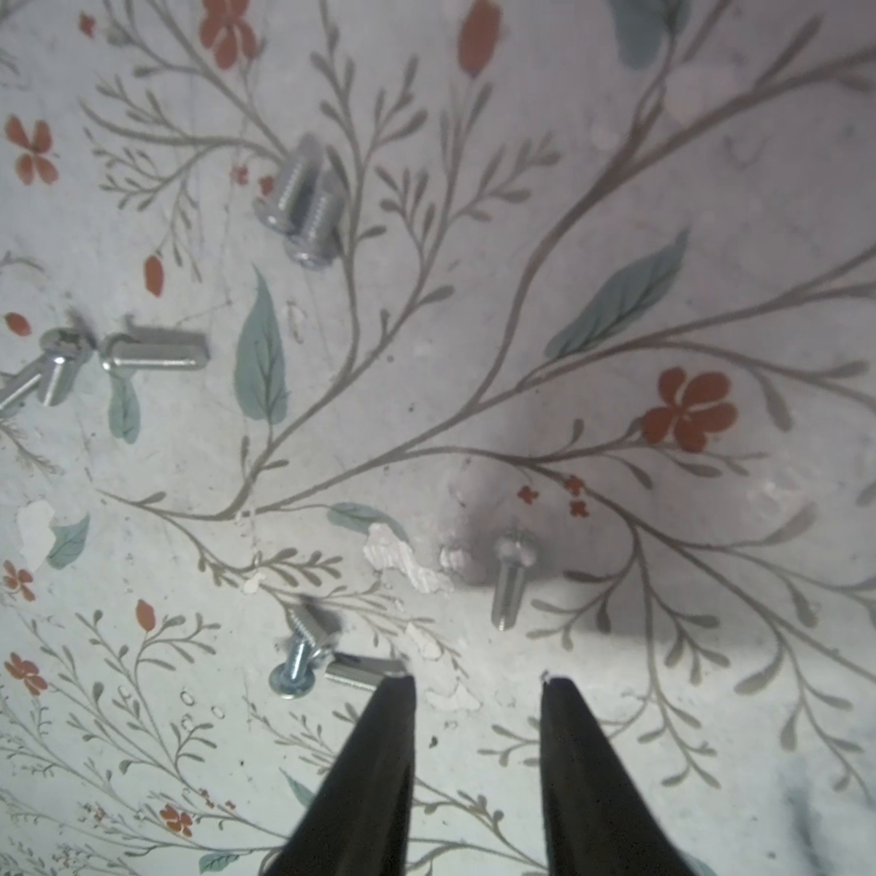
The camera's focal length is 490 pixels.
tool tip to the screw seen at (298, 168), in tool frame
Should be 34 millimetres to the left, 87 millimetres up and 39 millimetres forward.
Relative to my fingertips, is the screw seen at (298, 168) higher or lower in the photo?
In the photo, the screw seen at (298, 168) appears higher than the fingertips.
